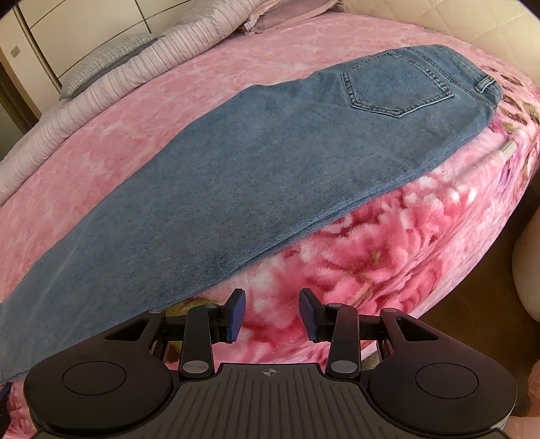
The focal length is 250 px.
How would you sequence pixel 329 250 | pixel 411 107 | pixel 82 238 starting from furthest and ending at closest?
pixel 82 238 > pixel 411 107 > pixel 329 250

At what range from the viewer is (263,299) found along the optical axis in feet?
0.604

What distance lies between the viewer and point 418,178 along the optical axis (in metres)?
0.207

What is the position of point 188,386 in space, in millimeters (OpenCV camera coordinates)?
(-19, 36, 49)

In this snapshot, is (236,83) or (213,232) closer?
(213,232)

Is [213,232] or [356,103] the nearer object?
[213,232]

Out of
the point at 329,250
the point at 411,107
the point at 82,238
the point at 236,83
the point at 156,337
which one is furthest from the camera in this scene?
the point at 236,83

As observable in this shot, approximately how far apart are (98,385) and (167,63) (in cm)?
86.0

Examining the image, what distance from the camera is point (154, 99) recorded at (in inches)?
20.73

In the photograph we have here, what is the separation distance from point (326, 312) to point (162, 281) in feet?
0.516

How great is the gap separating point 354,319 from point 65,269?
340 mm

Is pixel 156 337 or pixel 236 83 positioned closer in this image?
pixel 156 337

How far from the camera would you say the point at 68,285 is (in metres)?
0.233

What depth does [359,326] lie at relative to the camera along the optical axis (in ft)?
0.258

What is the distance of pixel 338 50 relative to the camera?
447 millimetres

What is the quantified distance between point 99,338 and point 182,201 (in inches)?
7.92

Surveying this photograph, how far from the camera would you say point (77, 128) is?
60.9 centimetres

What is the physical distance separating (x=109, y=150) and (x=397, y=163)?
20.77 inches

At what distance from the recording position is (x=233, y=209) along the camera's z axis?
0.224 m

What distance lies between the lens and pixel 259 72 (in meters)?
0.452

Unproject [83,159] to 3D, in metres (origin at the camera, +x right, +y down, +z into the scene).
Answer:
(-0.450, -0.179, 0.469)

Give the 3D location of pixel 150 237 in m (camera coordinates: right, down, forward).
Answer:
(-0.119, 0.004, 0.233)

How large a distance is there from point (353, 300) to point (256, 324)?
7.6 cm
